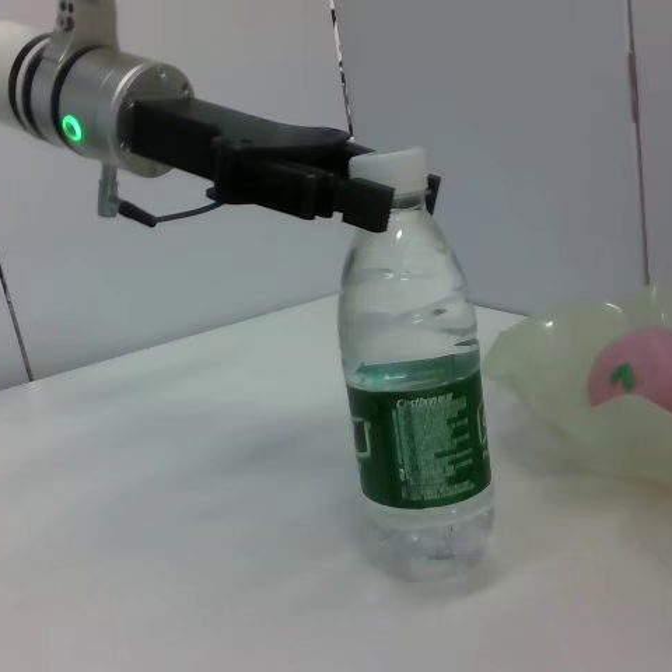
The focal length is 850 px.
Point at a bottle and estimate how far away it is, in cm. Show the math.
Pixel: (409, 346)
Endpoints: (389, 154), (434, 577)
Size in pixels = sqrt((434 - 389)^2 + (577 - 154)^2) = 425 px
Actual size ≈ 19.6 cm
Distance = focal length * actual size / size in pixels = 850 * 19.6 / 425 = 39.2 cm
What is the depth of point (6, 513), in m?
0.555
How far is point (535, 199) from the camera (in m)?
0.717
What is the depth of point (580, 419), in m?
0.440
